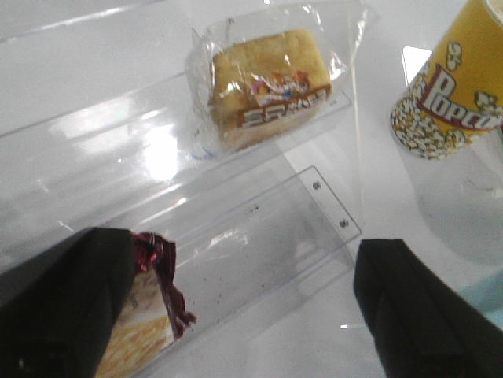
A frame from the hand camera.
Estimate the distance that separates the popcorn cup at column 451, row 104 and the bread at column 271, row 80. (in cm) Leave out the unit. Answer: 24
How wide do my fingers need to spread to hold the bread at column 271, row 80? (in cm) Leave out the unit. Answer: 8
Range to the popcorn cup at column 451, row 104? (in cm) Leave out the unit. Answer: 38
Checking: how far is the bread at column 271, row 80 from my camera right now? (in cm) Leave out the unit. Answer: 23
